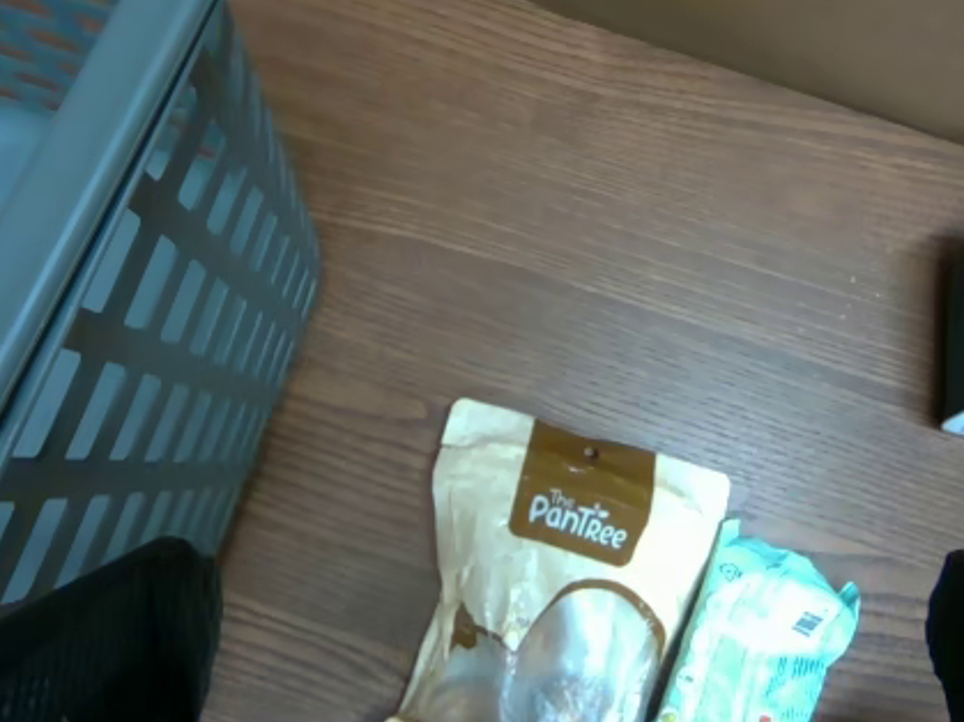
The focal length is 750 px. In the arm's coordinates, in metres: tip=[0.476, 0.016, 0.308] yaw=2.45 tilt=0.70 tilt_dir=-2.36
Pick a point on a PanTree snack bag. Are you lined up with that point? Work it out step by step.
PanTree snack bag: at (578, 516)
Where the gripper would land if lowered straight down: (515, 525)
Error right in the image ≈ 0.031 m
Error up in the image ≈ 0.005 m
Image right, in the arm's axes = (cos(yaw), sin(yaw)) = (cos(2.45), sin(2.45)) = (-0.770, 0.638)
Image up, in the arm's axes = (-sin(yaw), cos(yaw)) = (-0.638, -0.770)
Move = error right * image right + error up * image up = 0.031 * (-0.770, 0.638) + 0.005 * (-0.638, -0.770) = (-0.027, 0.016) m
New position = tip + move = (0.476, 0.016) + (-0.027, 0.016) = (0.449, 0.032) m
Distance to move = sqrt((-0.027)^2 + 0.016^2) = 0.031 m
Lined up (within 0.02 m)? 0.031 >= 0.02, so no
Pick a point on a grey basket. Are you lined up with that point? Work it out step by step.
Grey basket: at (77, 256)
Where the gripper would land if lowered straight down: (515, 525)
Error right in the image ≈ -0.095 m
Error up in the image ≈ 0.057 m
Image right, in the arm's axes = (cos(yaw), sin(yaw)) = (cos(2.45), sin(2.45)) = (-0.770, 0.638)
Image up, in the arm's axes = (-sin(yaw), cos(yaw)) = (-0.638, -0.770)
Move = error right * image right + error up * image up = -0.095 * (-0.770, 0.638) + 0.057 * (-0.638, -0.770) = (0.037, -0.105) m
New position = tip + move = (0.476, 0.016) + (0.037, -0.105) = (0.513, -0.089) m
Distance to move = sqrt(0.037^2 + (-0.105)^2) = 0.111 m
Lined up (within 0.02 m)? 0.111 >= 0.02, so no
